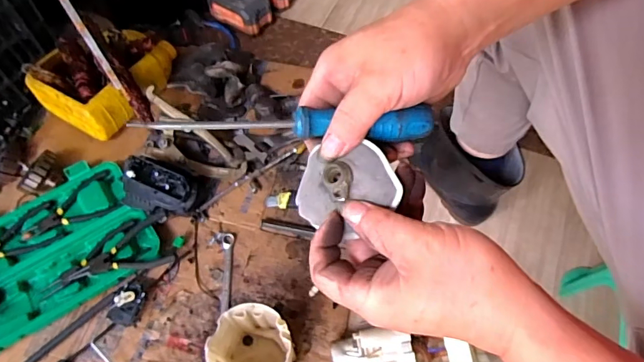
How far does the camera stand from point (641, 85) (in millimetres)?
332

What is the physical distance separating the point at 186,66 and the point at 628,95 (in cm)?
75.5

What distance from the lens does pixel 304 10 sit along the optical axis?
1.010m

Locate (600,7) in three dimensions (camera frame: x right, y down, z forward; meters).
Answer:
(0.213, -0.133, 0.342)

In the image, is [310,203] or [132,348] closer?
[310,203]

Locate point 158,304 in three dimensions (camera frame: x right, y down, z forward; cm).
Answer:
(-25.0, 18.9, 68.4)

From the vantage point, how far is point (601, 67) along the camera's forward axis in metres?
0.343

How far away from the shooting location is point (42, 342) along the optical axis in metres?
0.658

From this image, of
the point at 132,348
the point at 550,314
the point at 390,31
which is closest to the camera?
the point at 550,314

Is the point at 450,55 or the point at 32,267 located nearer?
the point at 450,55

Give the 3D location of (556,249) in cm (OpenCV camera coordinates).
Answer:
(37.9, 11.1, 71.9)

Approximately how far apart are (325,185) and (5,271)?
66.4cm

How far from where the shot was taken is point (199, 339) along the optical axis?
0.664 m

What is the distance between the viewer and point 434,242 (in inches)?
9.44

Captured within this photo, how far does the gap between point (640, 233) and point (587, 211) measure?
60 mm

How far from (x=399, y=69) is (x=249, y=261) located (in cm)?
51.7

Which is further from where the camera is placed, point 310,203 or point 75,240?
point 75,240

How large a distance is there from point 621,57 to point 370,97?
0.213 m

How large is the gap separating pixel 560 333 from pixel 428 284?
68 mm

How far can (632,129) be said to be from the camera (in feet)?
1.099

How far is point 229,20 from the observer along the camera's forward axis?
3.175 ft

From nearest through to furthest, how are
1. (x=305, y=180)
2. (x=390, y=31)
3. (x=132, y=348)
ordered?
(x=390, y=31) < (x=305, y=180) < (x=132, y=348)

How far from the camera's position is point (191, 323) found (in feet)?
2.210
